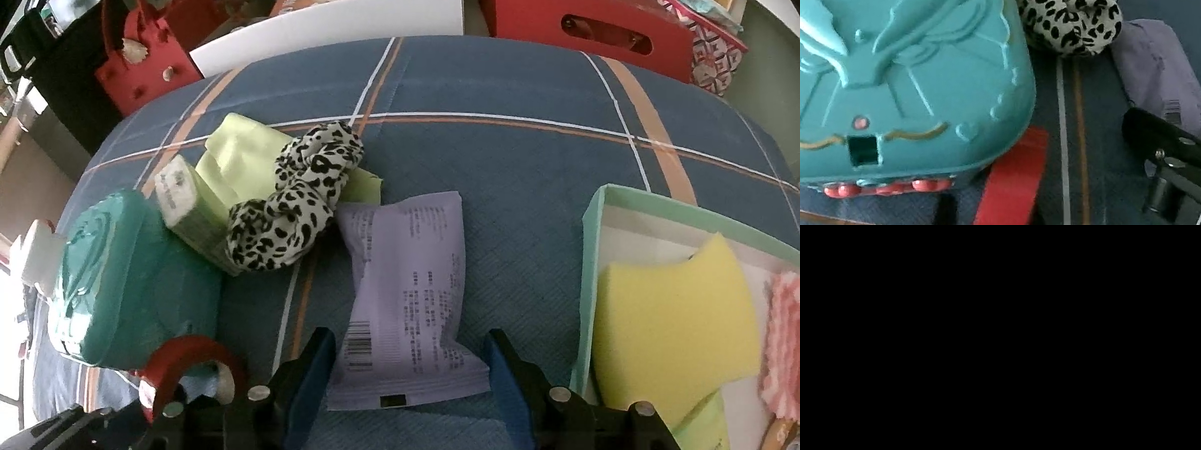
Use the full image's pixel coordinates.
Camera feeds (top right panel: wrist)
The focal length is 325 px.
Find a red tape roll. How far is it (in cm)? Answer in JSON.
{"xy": [1011, 196], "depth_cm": 9.4}
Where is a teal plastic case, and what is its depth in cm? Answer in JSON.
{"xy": [874, 54], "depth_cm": 6.7}
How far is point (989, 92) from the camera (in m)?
0.070
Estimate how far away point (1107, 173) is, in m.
0.151
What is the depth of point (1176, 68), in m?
0.146
